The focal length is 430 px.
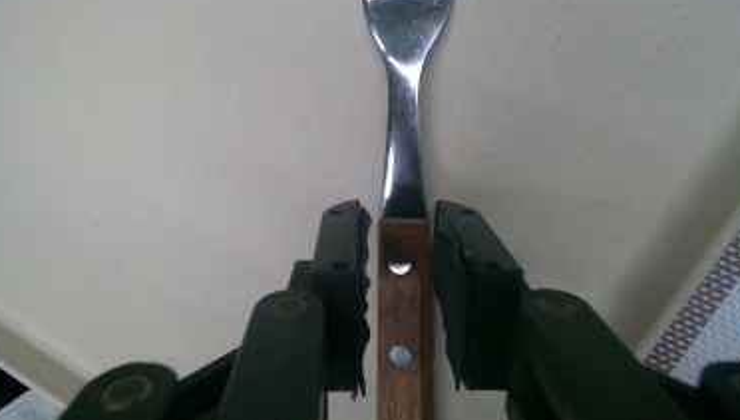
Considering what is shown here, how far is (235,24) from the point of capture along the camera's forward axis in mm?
128

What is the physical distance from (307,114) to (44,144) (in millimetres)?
104

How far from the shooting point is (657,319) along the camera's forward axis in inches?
4.44

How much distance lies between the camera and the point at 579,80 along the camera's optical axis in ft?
0.353

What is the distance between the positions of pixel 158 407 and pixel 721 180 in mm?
125

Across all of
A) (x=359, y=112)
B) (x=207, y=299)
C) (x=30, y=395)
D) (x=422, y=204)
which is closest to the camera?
(x=422, y=204)

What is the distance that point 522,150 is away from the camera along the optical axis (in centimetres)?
11.4

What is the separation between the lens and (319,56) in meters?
0.124

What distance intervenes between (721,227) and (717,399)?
6.9 cm

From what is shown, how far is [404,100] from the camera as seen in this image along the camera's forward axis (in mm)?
105

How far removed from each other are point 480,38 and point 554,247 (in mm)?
58

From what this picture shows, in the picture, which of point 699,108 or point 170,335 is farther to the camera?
point 170,335

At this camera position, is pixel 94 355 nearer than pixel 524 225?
No

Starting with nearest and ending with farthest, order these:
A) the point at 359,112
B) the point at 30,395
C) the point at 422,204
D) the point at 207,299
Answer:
1. the point at 422,204
2. the point at 359,112
3. the point at 207,299
4. the point at 30,395

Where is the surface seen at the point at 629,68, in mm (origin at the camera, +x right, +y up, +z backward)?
(62, 34, -104)

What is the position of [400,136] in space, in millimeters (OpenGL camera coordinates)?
(7, 18, -105)

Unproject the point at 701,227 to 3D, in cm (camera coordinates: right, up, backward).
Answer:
(8.1, -0.4, -10.6)

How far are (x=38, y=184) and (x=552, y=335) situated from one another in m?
0.181

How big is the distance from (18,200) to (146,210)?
5.9cm

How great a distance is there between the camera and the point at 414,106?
0.354ft

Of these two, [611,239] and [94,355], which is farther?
[94,355]

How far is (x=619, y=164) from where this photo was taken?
0.356 feet

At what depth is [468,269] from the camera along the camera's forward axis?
7.5 cm
